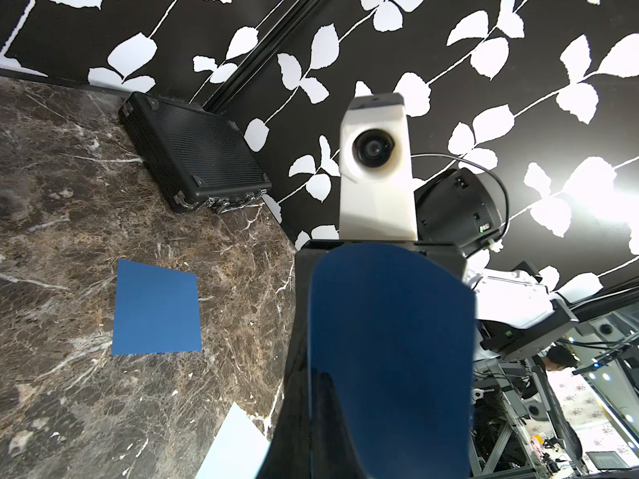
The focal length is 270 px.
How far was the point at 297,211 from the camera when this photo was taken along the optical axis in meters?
0.860

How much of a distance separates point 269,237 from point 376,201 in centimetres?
59.5

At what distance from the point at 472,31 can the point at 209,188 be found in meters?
0.677

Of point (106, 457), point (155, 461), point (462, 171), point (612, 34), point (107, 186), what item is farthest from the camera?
point (612, 34)

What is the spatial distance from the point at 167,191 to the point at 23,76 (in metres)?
0.235

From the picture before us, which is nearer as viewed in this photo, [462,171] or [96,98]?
[462,171]

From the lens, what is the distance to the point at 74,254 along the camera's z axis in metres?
0.318

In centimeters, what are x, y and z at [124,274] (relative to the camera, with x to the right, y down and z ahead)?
(-26.1, 4.3, 35.6)

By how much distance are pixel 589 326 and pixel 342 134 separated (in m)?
0.945

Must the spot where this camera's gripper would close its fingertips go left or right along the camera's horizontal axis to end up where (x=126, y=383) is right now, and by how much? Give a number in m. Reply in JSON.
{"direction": "left", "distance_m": 0.216}

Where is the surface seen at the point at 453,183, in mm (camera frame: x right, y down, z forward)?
(101, -40, 203)

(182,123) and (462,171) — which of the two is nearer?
(462,171)

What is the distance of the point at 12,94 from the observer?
343mm

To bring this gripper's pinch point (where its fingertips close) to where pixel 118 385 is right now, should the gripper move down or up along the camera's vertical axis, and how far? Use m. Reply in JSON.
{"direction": "down", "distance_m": 0.103}

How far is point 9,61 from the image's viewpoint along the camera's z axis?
36.8cm

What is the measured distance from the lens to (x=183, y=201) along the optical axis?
46.2 centimetres

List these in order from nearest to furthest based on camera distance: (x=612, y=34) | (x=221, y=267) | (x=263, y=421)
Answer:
(x=263, y=421) < (x=221, y=267) < (x=612, y=34)

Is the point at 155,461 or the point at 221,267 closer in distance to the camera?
the point at 155,461

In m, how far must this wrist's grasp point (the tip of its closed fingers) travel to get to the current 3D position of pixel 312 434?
0.029

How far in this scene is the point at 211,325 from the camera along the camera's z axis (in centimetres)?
43.2

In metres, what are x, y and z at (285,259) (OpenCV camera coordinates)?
(-0.093, 0.048, 0.725)

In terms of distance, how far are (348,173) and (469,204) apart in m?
0.112

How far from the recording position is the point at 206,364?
395 mm

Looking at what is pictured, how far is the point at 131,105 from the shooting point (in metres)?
0.454

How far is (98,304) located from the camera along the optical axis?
315mm

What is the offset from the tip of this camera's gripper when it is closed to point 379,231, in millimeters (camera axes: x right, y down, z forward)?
(32, -52, 39)

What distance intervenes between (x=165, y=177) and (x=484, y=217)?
0.480 m
